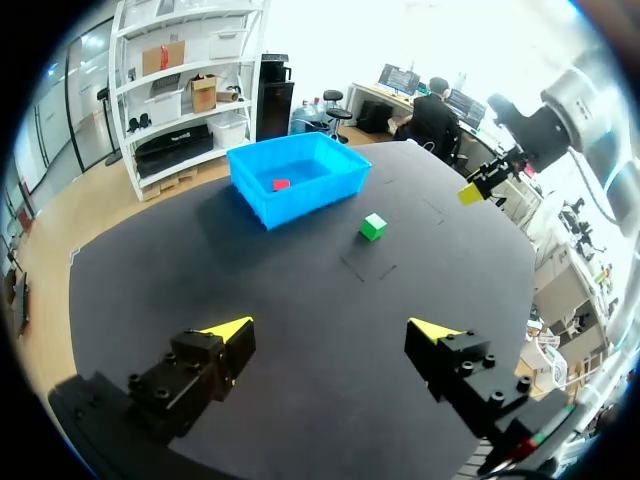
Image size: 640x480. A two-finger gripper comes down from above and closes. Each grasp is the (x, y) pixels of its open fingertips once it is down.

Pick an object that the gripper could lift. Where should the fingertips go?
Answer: [[359, 221], [377, 243]]

